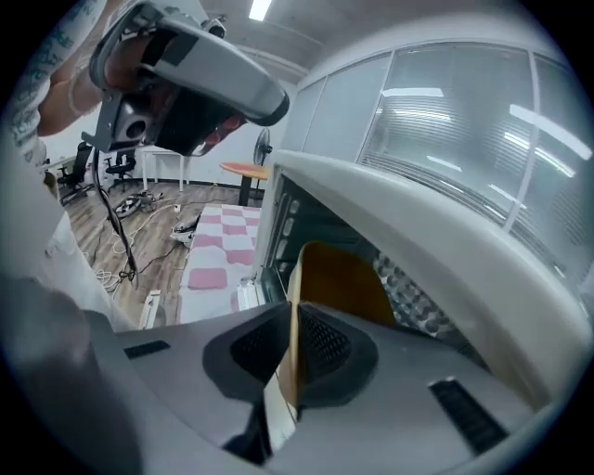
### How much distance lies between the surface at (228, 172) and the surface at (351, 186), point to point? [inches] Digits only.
129.8

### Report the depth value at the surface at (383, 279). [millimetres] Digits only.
277

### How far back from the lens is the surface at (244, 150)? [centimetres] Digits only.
256.0

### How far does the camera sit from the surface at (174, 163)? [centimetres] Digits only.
206.4

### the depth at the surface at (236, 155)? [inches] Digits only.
100.4

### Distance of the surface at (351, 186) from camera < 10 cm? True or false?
True.

